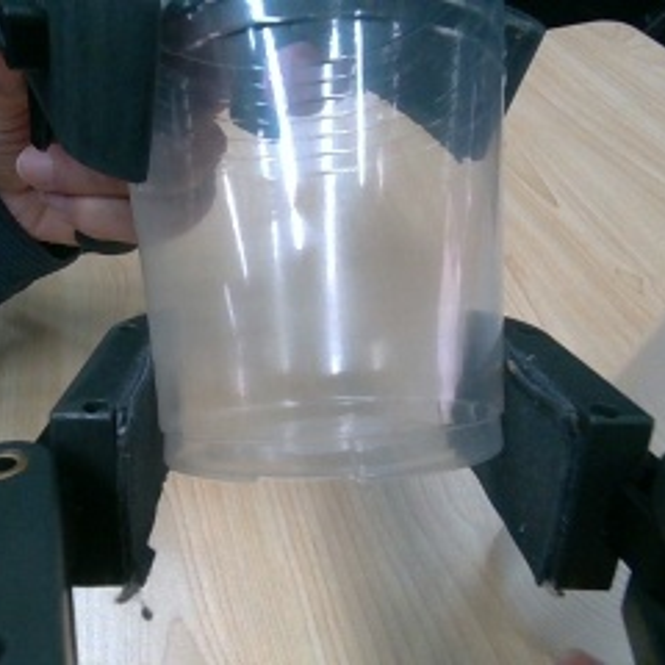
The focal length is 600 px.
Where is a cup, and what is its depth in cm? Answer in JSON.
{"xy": [314, 198], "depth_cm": 7.4}
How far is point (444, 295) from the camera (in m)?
0.078
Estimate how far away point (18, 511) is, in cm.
6.2
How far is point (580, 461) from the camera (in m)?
0.071
